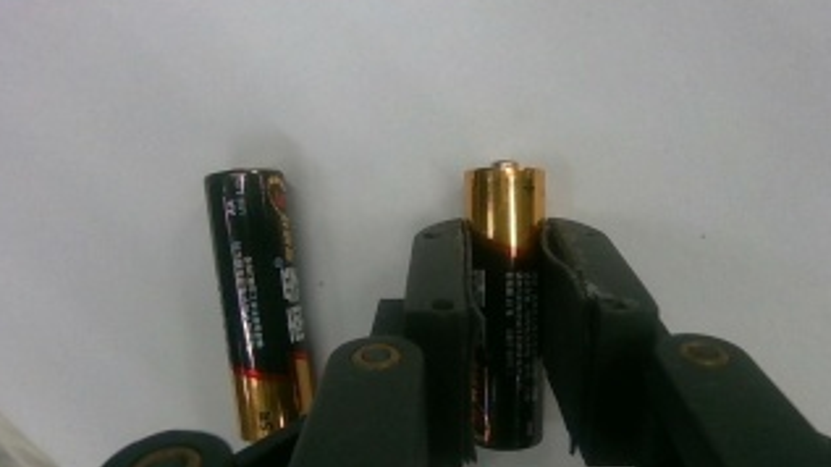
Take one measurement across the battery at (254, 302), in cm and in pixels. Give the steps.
True size ≈ 1.4 cm
Endpoints: (223, 307), (301, 297)
Size in pixels = √((301 − 223)² + (307 − 297)²) = 79 px
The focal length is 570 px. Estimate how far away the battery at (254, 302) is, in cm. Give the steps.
Depth = focal length × true size ÷ size in pixels = 570 × 1.4 ÷ 79 = 10.1 cm
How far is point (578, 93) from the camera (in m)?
0.108
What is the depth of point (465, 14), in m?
0.108
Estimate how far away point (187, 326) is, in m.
0.119
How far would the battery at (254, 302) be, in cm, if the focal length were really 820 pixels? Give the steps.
Depth = focal length × true size ÷ size in pixels = 820 × 1.4 ÷ 79 = 14.5 cm
